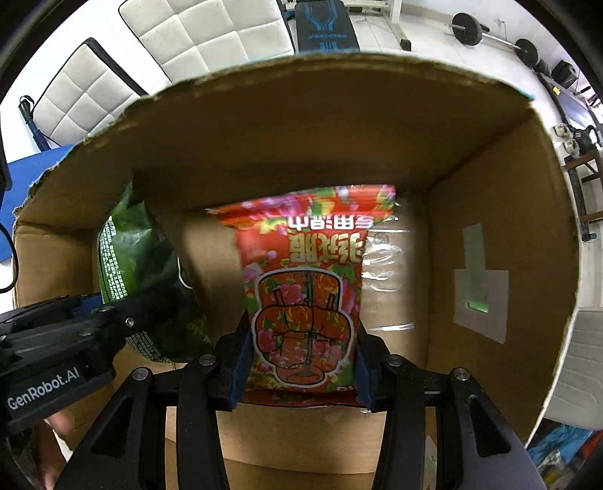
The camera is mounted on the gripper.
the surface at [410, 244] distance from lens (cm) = 14.2
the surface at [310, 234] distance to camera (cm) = 8.8
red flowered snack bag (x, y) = [305, 286]
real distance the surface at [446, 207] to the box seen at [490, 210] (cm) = 4.2
